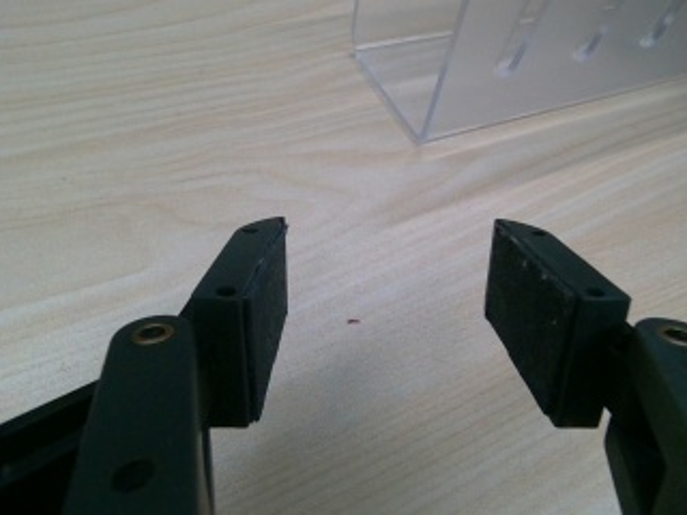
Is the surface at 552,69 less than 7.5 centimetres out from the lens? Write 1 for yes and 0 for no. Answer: 0
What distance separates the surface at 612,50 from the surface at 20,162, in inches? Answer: about 8.9 inches
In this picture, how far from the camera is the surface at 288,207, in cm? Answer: about 16.0 centimetres
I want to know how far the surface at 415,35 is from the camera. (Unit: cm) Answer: about 22.5 centimetres
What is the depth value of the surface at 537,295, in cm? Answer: about 8.0 centimetres
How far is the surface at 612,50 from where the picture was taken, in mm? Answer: about 186 millimetres
